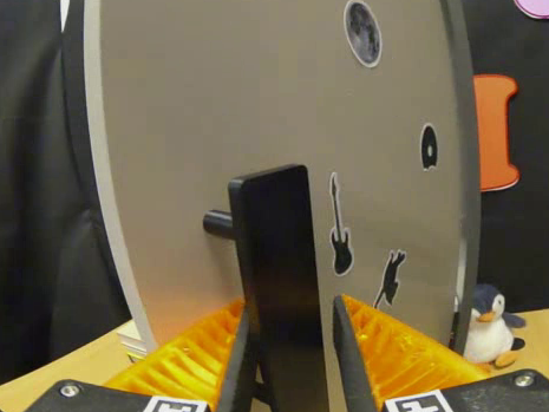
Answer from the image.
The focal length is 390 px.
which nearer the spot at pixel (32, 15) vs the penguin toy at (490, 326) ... the penguin toy at (490, 326)
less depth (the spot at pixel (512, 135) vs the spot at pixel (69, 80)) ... the spot at pixel (512, 135)
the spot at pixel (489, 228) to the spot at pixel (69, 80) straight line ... 130.8 cm
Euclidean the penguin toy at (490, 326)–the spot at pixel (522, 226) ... 29.9 cm
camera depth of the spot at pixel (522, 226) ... 79.7 cm
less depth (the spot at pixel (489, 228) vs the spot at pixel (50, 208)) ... the spot at pixel (489, 228)
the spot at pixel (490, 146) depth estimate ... 79.2 cm
